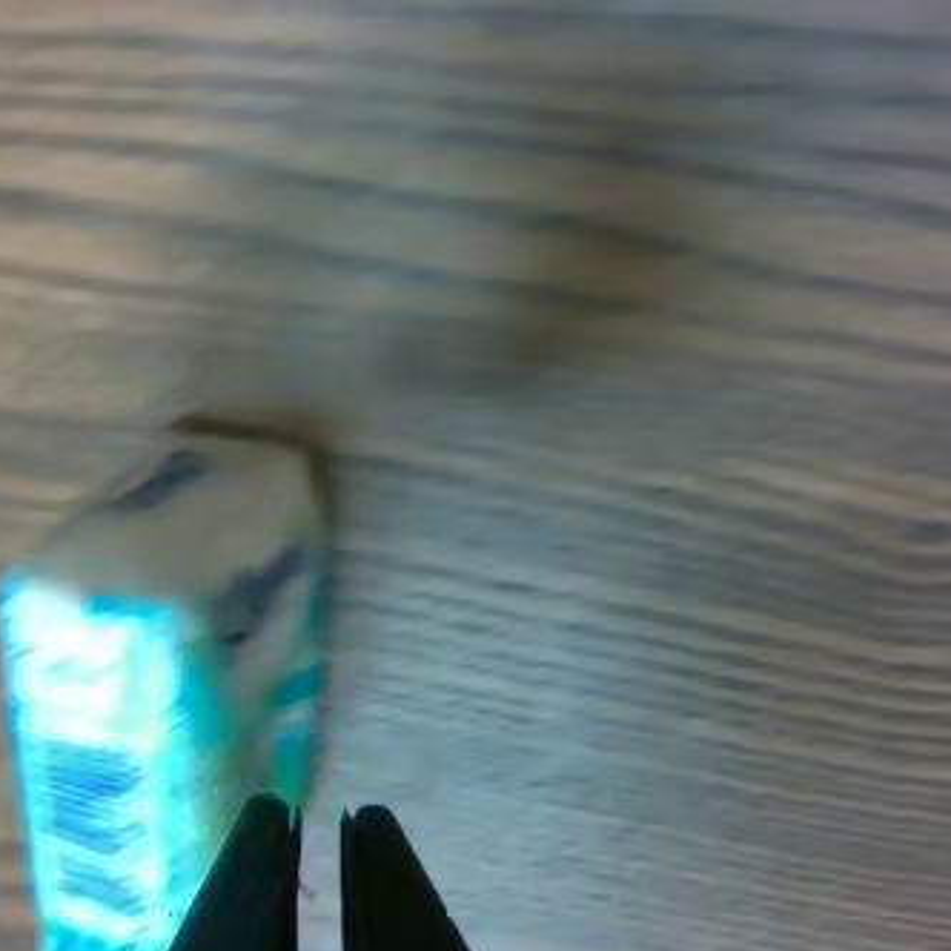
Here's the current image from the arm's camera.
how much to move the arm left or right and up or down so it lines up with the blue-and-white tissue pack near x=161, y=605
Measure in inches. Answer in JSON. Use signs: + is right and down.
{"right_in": -0.8, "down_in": -0.9}
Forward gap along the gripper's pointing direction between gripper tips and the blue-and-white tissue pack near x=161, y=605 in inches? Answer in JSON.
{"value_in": 0.5}
